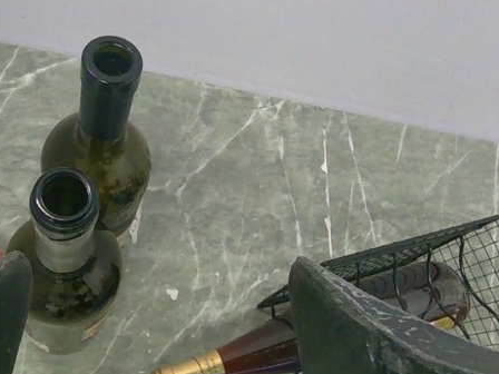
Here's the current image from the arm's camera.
[request] Claim one: the dark bottle at pixel <95, 143> sits left of the brown wine bottle at pixel <260, 354>. Claim two: the dark bottle at pixel <95, 143> sits right of the brown wine bottle at pixel <260, 354>. Which claim is true, the first claim or the second claim?
[reply] The first claim.
[request] Suppose scene points in front of the lens get negative z values. Which object's z is the minimum of the two, the dark bottle at pixel <95, 143> or the brown wine bottle at pixel <260, 354>?
[reply] The brown wine bottle.
[request] If a scanner bar swept this photo starting at its right side, which would it pass over later, the dark bottle at pixel <95, 143> or the brown wine bottle at pixel <260, 354>?
[reply] The dark bottle.
